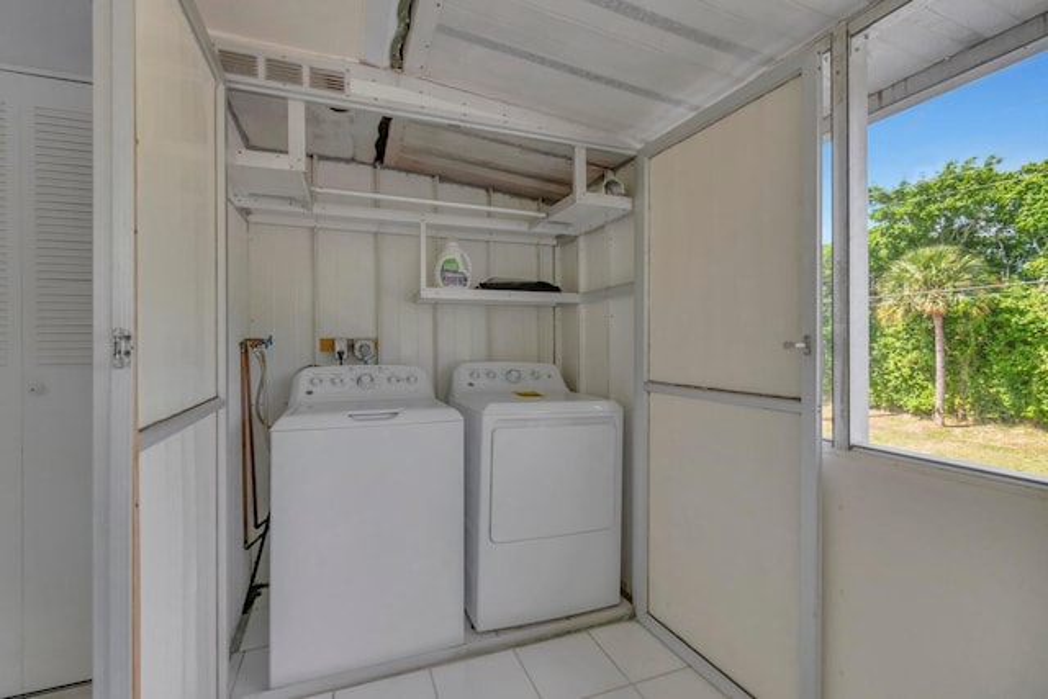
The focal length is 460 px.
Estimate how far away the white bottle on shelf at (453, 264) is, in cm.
244.7
